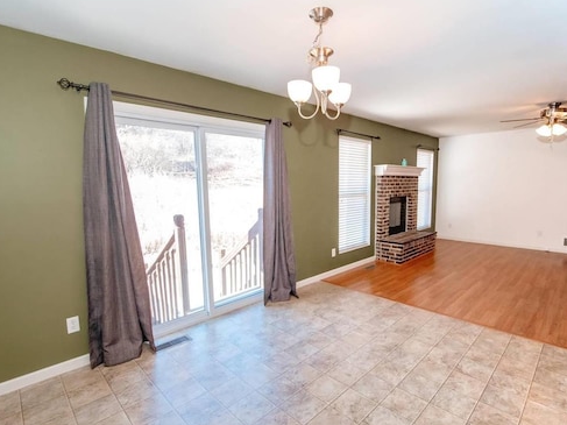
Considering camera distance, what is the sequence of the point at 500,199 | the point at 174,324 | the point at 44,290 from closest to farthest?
the point at 44,290, the point at 174,324, the point at 500,199

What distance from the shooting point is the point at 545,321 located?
2935 mm

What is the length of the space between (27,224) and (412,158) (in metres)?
6.26

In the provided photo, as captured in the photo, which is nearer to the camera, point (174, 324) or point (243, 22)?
point (243, 22)

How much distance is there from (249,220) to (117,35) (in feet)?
6.92

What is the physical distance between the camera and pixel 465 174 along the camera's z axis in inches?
270

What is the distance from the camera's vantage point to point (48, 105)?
232 centimetres

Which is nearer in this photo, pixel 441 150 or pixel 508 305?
pixel 508 305

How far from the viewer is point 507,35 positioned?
2110 mm

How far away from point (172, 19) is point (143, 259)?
1.84m

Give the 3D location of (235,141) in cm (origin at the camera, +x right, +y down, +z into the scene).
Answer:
(-51, -78, 346)

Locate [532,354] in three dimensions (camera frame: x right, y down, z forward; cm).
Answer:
(206, 117, 239)

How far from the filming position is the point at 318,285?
4213 millimetres

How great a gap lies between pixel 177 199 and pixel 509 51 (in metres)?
3.13

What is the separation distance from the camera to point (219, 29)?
2.17 meters

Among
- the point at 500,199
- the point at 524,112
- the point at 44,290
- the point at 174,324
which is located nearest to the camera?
the point at 44,290

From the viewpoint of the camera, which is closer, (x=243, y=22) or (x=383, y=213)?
(x=243, y=22)

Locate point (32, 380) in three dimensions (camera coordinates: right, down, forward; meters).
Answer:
(-1.81, 1.22, 2.33)

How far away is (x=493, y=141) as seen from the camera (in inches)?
250

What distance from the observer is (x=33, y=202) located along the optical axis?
2298 millimetres

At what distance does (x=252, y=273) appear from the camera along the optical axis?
3818 mm

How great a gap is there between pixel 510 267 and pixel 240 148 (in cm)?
472

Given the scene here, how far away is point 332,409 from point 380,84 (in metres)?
3.01
